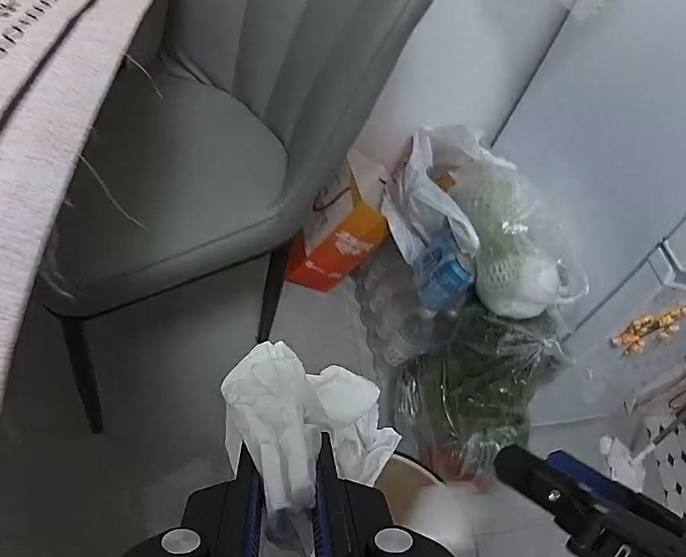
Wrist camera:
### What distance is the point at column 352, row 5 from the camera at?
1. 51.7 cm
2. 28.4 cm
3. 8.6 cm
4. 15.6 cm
1.

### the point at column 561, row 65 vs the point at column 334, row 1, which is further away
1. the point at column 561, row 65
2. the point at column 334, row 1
1.

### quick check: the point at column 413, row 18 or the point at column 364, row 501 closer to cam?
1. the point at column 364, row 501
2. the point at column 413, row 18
1.

